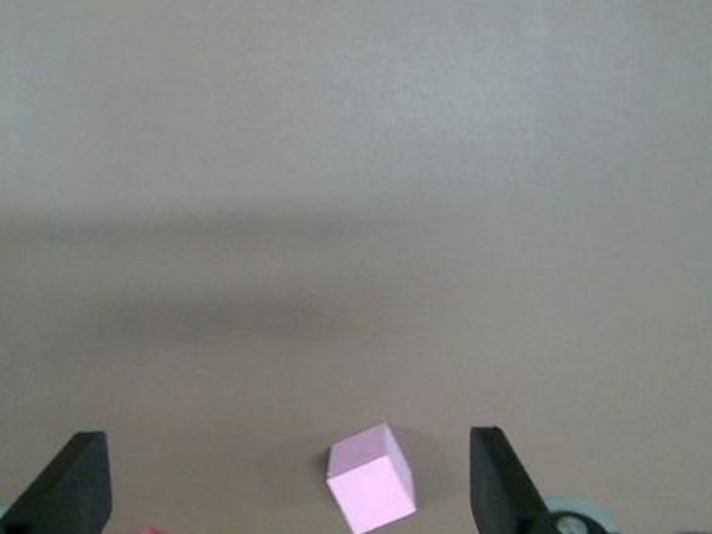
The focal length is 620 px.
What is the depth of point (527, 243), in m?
0.571
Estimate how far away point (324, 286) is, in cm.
58.8
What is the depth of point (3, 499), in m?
0.637
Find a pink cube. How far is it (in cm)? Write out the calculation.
Location: (368, 480)
Endpoints: (351, 437), (389, 521)
Size in pixels = sqrt((389 - 351)^2 + (521 - 437)^2) = 92 px
Physical size: about 8.0 cm
Distance from the camera = focal length * physical size / size in pixels = 620 * 8.0 / 92 = 53.9 cm
